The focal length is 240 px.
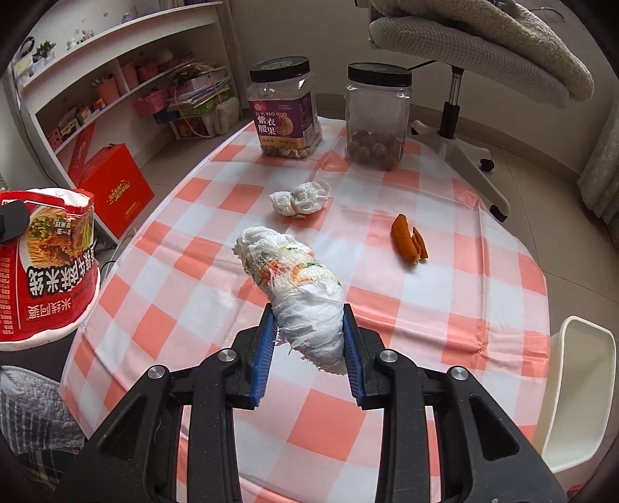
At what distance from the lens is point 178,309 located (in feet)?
0.816

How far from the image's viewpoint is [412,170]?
13.58 inches

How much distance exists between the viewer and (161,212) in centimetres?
35.7

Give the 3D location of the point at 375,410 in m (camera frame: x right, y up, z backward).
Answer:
(0.058, -0.140, -0.172)

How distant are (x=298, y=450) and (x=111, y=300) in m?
0.324

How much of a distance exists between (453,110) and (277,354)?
0.748 m

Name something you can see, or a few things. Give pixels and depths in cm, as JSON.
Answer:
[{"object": "table", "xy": [445, 310], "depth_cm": 21.6}, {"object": "stained tissue wad", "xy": [294, 283], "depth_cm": 10.8}, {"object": "orange peel", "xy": [406, 242], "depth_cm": 25.0}]

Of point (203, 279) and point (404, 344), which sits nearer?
point (404, 344)

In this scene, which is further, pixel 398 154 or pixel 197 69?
pixel 197 69

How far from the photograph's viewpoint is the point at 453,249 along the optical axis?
0.256 m

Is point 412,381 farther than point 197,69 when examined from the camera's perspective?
No

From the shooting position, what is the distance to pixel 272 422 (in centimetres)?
17.3

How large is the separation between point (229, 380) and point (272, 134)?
14.97 inches

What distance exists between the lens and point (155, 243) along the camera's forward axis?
31.6 centimetres

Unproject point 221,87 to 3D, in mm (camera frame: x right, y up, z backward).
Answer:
(-452, 855, -953)

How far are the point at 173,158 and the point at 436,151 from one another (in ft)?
3.949

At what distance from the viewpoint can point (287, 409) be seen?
181 mm

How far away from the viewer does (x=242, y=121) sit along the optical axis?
115.0cm
